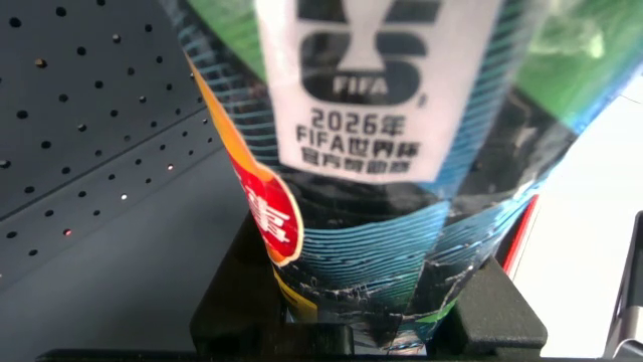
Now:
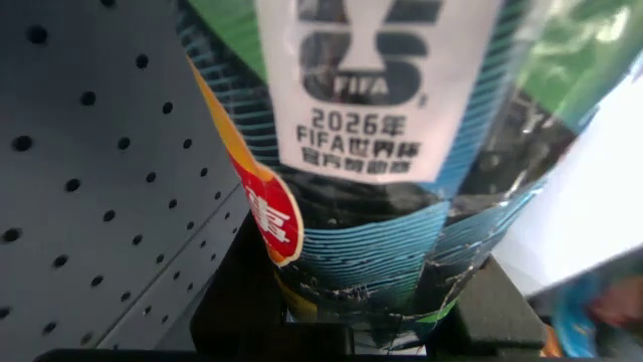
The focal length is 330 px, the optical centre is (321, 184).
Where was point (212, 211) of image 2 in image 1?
[194, 110]
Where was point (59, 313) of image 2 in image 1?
[90, 121]
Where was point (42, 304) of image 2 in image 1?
[84, 107]
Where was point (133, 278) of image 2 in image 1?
[135, 126]
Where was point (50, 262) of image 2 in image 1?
[95, 82]
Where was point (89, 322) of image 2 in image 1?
[103, 141]
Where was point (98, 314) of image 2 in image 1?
[110, 139]
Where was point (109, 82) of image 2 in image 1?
out of view
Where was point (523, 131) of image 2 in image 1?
on the gripper
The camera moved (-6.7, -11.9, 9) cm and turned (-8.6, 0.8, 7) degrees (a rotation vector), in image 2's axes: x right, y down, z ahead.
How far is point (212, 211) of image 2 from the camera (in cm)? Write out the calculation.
In image 1: (194, 110)
Lens distortion: small
With the camera's turn undone = (194, 110) rotated by (8.6, -0.8, -7) degrees = (171, 73)
Parallax in y = 73 − 211 = -138 px
Pixels from centre = 73 − 184 = -111 px
Depth = (focal length × move down − pixels from centre × move ahead) / parallax = (330 × (-11.9) − (-111) × 9) / (-138) = (-3927 − (-999)) / (-138) = -2928 / (-138) = 21.2 cm
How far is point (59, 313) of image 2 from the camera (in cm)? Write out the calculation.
In image 1: (90, 121)
Lens distortion: small
With the camera's turn undone = (90, 121) rotated by (8.6, -0.8, -7) degrees = (66, 98)
Parallax in y = 98 − 313 = -215 px
Pixels from centre = 98 − 184 = -86 px
Depth = (focal length × move down − pixels from centre × move ahead) / parallax = (330 × (-11.9) − (-86) × 9) / (-215) = (-3927 − (-774)) / (-215) = -3153 / (-215) = 14.7 cm
